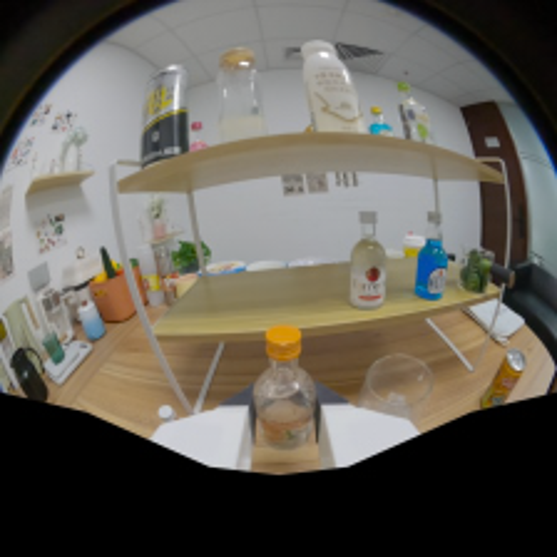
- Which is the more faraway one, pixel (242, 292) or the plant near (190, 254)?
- The plant near (190, 254)
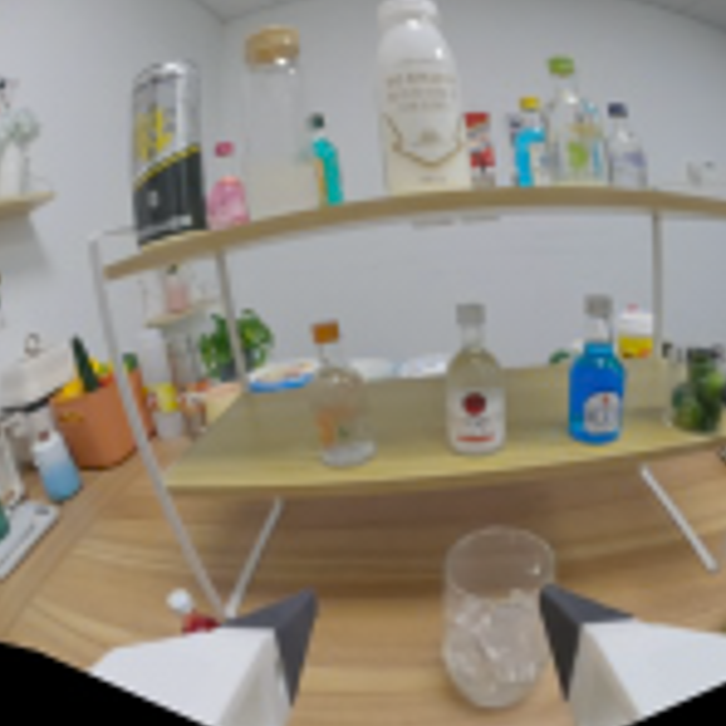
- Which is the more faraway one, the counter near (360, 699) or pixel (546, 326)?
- Pixel (546, 326)
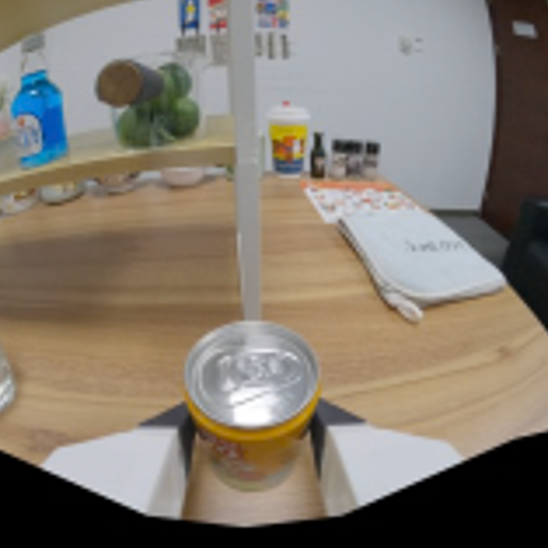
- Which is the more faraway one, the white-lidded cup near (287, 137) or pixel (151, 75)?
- The white-lidded cup near (287, 137)
